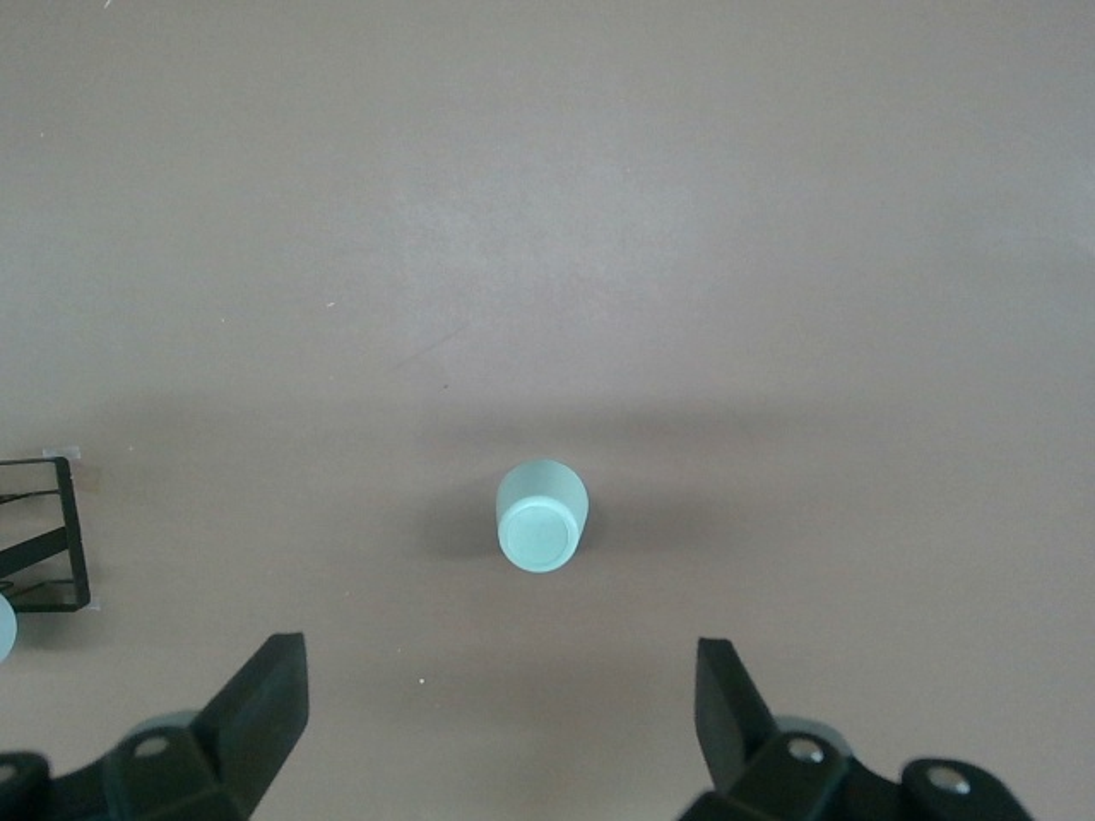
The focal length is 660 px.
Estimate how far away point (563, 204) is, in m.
0.510
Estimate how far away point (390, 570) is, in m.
0.557
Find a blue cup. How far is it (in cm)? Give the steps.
Pixel: (541, 505)
Endpoints: (497, 516), (585, 516)
Size in pixels = 585 - 497 = 88 px
Real size ≈ 6.7 cm
Depth = focal length × real size / size in pixels = 660 × 6.7 / 88 = 50.2 cm
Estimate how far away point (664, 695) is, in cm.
57.1
